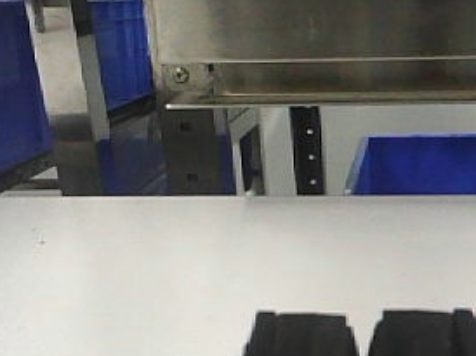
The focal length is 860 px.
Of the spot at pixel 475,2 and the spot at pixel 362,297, the spot at pixel 362,297 is lower.
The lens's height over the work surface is 0.30 m.
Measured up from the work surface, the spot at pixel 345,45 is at 0.11 m.
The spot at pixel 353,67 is 0.09 m above the work surface.
